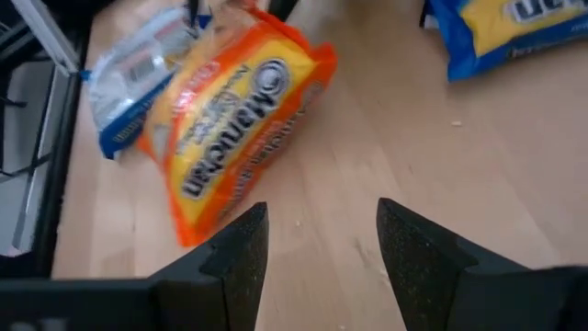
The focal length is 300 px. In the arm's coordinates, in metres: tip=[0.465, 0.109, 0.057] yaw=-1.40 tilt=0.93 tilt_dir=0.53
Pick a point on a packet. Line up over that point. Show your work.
Packet: pixel (254, 74)
Going straight down, the gripper lands at: (365, 249)
Gap right in the picture: about -0.044 m
Gap up in the picture: about 0.095 m
Picture right, in the arm's axes = (cos(yaw), sin(yaw)) = (cos(-1.40), sin(-1.40)) = (0.170, -0.985)
Picture up, in the arm's axes = (-sin(yaw), cos(yaw)) = (0.985, 0.170)
Move = gap right * picture right + gap up * picture up = -0.044 * (0.170, -0.985) + 0.095 * (0.985, 0.170) = (0.086, 0.059) m
Goal = tip + move = (0.465, 0.109) + (0.086, 0.059) = (0.551, 0.168) m
Length of the move = sqrt(0.086^2 + 0.059^2) = 0.104 m
Already lined up (within 0.02 m)? 0.104 >= 0.02, so no
